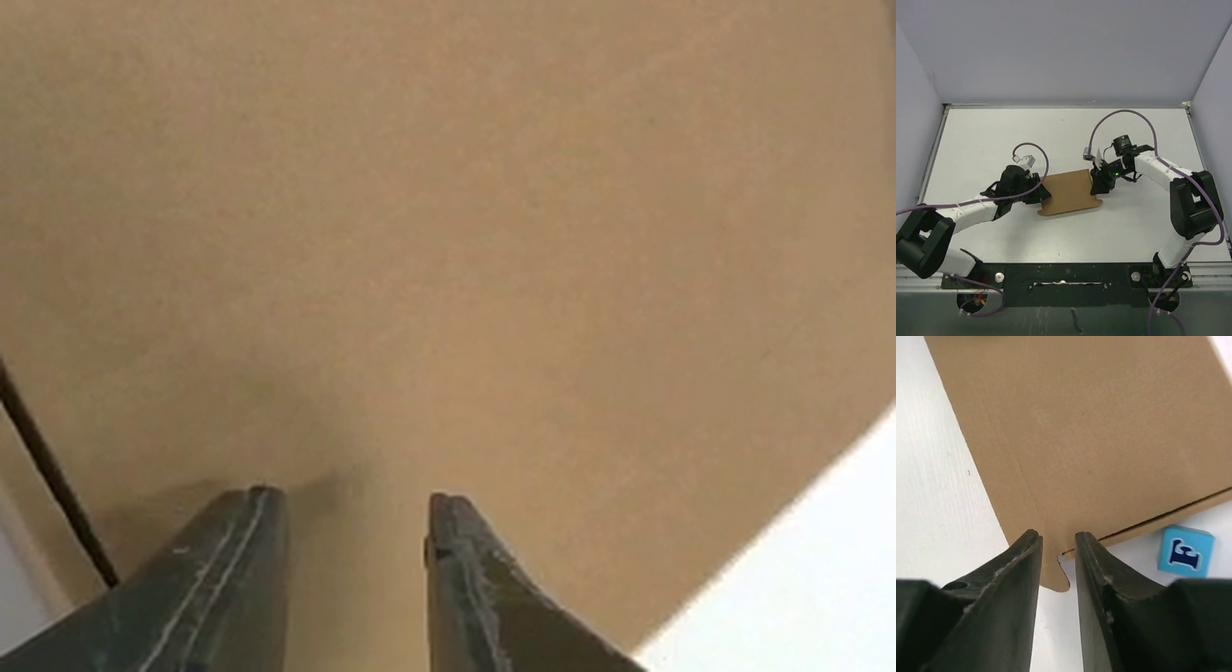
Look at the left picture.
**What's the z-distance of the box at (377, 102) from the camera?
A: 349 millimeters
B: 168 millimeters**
B: 168 millimeters

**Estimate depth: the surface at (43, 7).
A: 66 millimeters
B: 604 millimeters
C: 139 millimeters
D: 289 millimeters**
C: 139 millimeters

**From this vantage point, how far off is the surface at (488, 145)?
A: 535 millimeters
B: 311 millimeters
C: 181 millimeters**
C: 181 millimeters

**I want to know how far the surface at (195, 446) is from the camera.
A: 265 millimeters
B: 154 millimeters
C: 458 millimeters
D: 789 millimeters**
B: 154 millimeters

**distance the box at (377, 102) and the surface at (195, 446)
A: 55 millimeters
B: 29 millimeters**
A: 55 millimeters

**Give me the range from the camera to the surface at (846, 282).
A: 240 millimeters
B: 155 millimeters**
A: 240 millimeters

